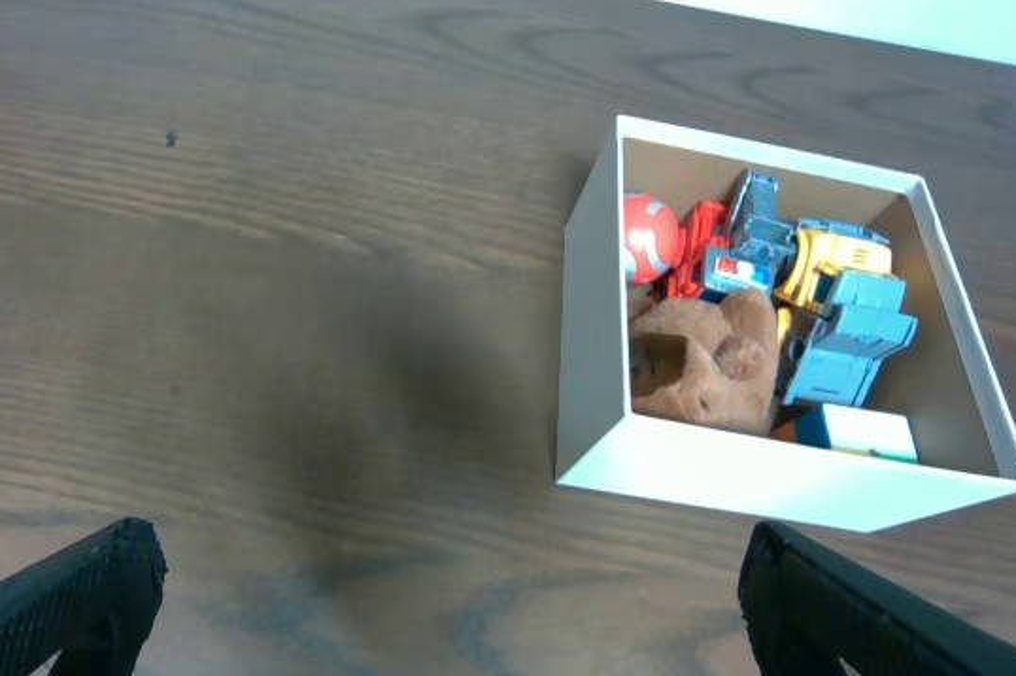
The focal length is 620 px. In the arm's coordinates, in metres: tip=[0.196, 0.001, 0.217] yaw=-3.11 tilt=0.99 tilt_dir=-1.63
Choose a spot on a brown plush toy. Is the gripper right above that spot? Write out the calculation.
Brown plush toy: at (705, 344)
Going straight down, the gripper lands at: (373, 644)
Gap right in the image ~ 0.150 m
Gap up in the image ~ 0.129 m
Image right, in the arm's axes = (cos(yaw), sin(yaw)) = (cos(-3.11), sin(-3.11)) = (-1.000, -0.032)
Image up, in the arm's axes = (-sin(yaw), cos(yaw)) = (0.032, -1.000)
Move = gap right * image right + gap up * image up = 0.150 * (-1.000, -0.032) + 0.129 * (0.032, -1.000) = (-0.146, -0.134) m
Target = tip + move = (0.196, 0.001) + (-0.146, -0.134) = (0.050, -0.133) m
Length of the move = sqrt((-0.146)**2 + (-0.134)**2) = 0.198 m
Lined up (within 0.02 m)? 0.198 >= 0.02, so no
